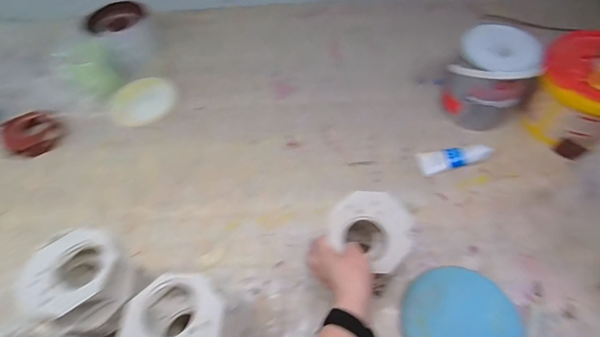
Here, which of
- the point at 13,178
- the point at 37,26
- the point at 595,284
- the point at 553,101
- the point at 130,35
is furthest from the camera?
the point at 37,26

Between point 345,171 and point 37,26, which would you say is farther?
point 37,26

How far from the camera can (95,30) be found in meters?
0.950

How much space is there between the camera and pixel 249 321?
1.869 ft

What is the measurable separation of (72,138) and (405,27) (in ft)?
3.162

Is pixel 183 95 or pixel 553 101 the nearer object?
pixel 553 101

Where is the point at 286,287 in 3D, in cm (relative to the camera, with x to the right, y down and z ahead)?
(-2.3, 21.0, 59.8)

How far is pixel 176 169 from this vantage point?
777 millimetres

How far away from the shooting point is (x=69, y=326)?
0.455m

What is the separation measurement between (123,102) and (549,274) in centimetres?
99.7

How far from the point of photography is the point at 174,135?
82.3cm

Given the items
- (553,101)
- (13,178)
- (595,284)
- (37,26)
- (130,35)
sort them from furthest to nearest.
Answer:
(37,26), (130,35), (13,178), (553,101), (595,284)

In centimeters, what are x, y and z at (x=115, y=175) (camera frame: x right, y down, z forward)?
(-39.6, 1.7, 76.9)

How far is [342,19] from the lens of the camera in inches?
41.47

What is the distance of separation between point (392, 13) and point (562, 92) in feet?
1.884

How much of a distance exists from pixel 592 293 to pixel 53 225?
997 millimetres

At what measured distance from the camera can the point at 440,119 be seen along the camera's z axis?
0.799 m

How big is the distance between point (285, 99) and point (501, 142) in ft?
1.671

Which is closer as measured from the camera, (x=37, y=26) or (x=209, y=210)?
(x=209, y=210)

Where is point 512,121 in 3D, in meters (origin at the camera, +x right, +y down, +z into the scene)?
(0.483, -0.107, 0.755)

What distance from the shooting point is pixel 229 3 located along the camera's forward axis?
3.861 ft

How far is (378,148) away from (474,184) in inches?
8.41

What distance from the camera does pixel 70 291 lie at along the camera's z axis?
0.449 m
